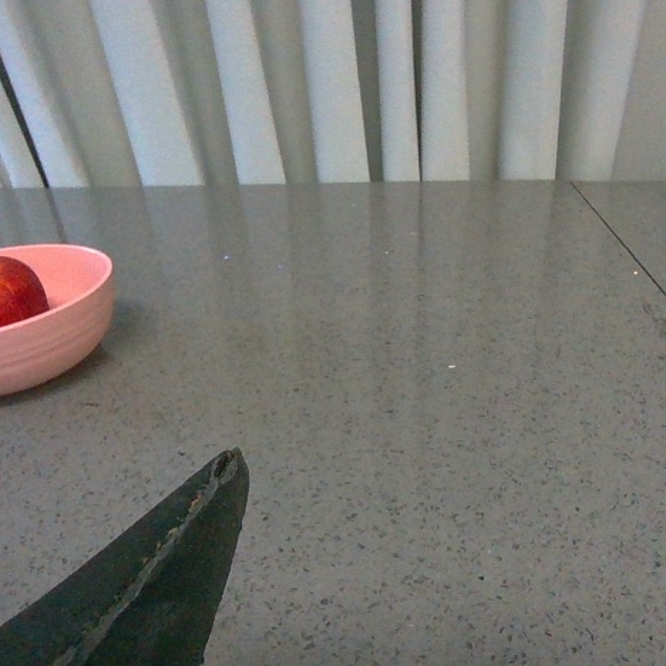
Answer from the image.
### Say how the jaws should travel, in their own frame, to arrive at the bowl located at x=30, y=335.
21.0cm left, 7.9cm down and 17.9cm forward.

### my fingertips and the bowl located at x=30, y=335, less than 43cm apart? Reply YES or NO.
YES.

